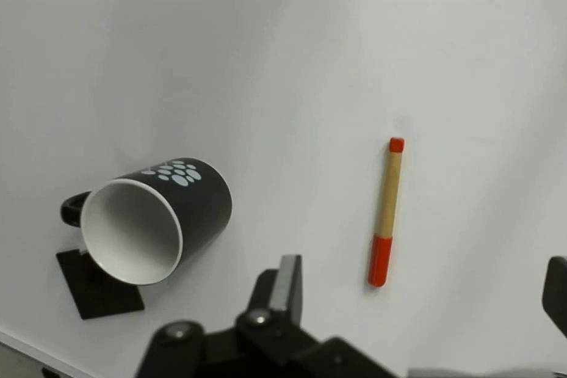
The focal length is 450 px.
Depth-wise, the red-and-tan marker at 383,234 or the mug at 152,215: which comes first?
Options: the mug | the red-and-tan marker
the mug
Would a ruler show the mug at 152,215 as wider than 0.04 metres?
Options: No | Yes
Yes
